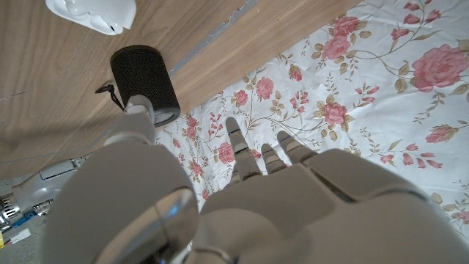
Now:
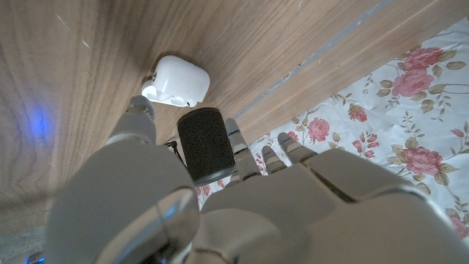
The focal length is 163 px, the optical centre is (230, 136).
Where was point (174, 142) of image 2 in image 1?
[111, 86]
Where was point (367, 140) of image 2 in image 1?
[300, 97]
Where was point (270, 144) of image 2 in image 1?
[223, 102]
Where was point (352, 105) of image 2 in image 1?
[292, 65]
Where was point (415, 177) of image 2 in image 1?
[329, 126]
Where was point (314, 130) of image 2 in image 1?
[261, 89]
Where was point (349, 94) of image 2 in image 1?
[290, 55]
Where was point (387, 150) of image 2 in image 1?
[313, 106]
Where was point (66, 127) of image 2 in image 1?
out of view
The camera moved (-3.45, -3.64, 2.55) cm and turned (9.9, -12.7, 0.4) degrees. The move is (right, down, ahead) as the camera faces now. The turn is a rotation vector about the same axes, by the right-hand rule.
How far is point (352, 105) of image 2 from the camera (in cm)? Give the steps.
In image 1: (292, 65)
Lens distortion: small, but non-square pixels can throw off triangulation
Estimated depth ≈ 42.4 cm
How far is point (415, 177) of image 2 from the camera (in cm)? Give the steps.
In image 1: (329, 126)
Lens distortion: small
Corrected for the turn = (329, 126) rotated by (-9.9, 12.7, -0.4) degrees = (388, 154)
Parallax in x = 388 − 415 = -27 px
Pixels from centre = 388 − 230 = 158 px
Depth = (focal length × move right − pixels from centre × move ahead) ÷ parallax = (163 × (-3.45) − 158 × 2.55) ÷ (-27) = (-562.35 − 402.9) ÷ (-27) = -965.25 ÷ (-27) = 35.8 cm
